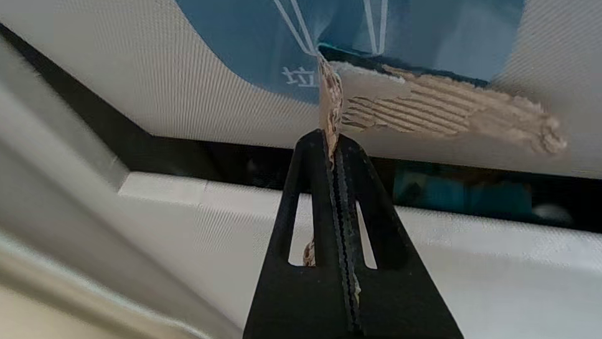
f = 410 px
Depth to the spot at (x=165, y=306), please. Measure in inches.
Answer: 14.9 inches
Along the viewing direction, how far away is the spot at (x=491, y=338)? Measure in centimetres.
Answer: 27.6 centimetres
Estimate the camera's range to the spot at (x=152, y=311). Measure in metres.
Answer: 0.368 metres
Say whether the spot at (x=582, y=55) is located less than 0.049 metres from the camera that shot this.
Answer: no
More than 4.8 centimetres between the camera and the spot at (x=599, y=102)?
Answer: yes
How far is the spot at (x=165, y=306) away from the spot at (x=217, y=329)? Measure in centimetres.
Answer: 11.0 centimetres
